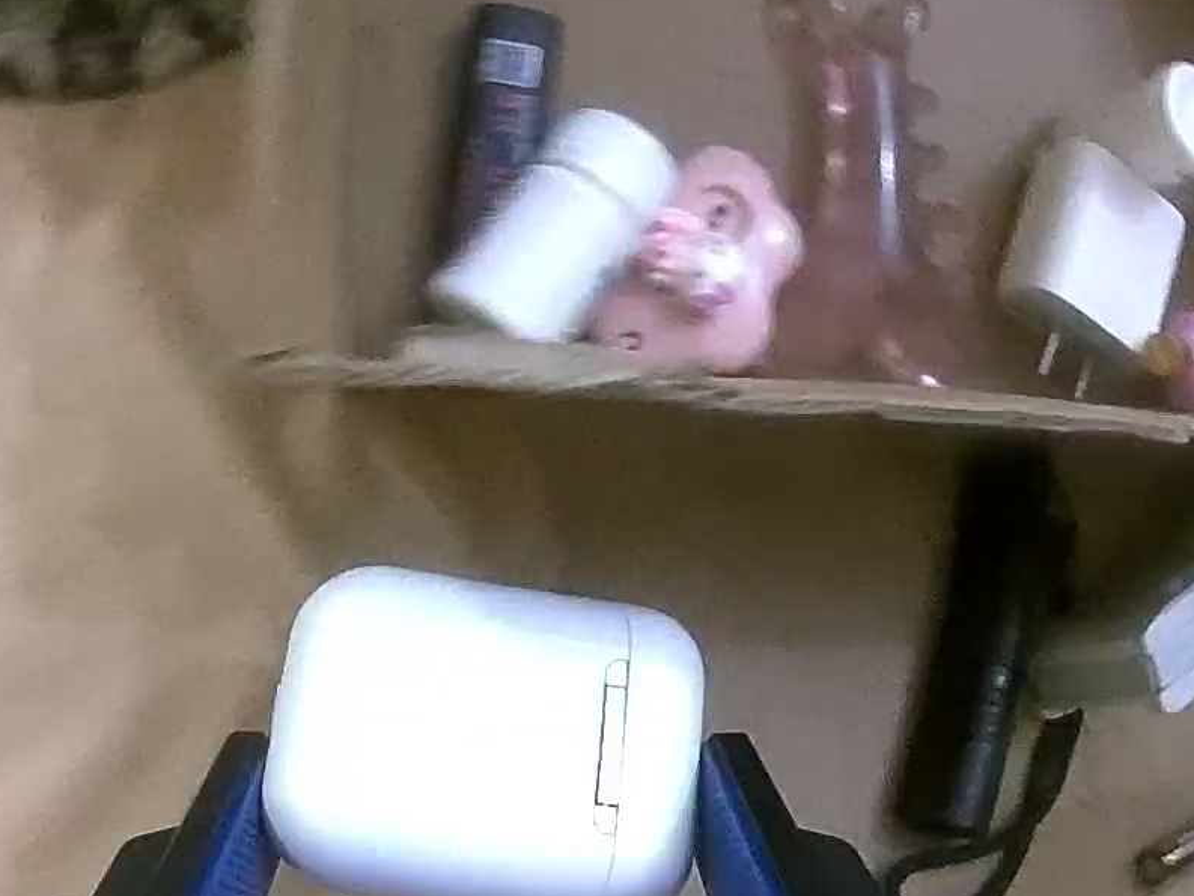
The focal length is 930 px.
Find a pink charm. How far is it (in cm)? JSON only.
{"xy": [693, 295], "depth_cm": 17.3}
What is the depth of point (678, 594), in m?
0.176
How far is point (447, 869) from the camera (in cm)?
10.0
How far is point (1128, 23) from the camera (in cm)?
19.2
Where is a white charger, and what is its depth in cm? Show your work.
Location: (467, 744)
Edges: (273, 715), (696, 781)
Apparent size = sqrt((696 - 273)^2 + (781 - 715)^2) = 428 px
Real size ≈ 5.1 cm
Depth = focal length * real size / apparent size = 930 * 5.1 / 428 = 11.1 cm
